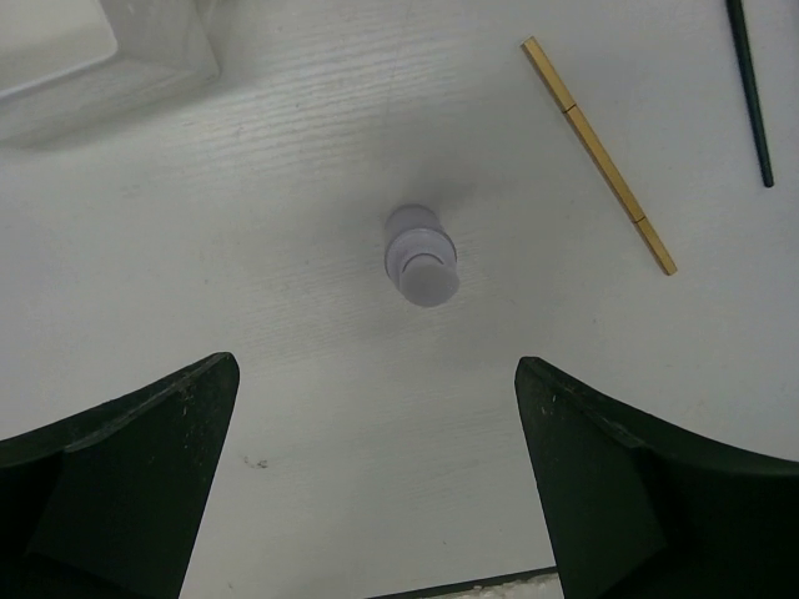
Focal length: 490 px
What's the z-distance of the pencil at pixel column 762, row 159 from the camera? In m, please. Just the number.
0.258
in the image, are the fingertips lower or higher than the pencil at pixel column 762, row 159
lower
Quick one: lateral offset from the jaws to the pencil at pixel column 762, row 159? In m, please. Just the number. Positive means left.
-0.201
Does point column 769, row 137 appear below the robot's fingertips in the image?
no
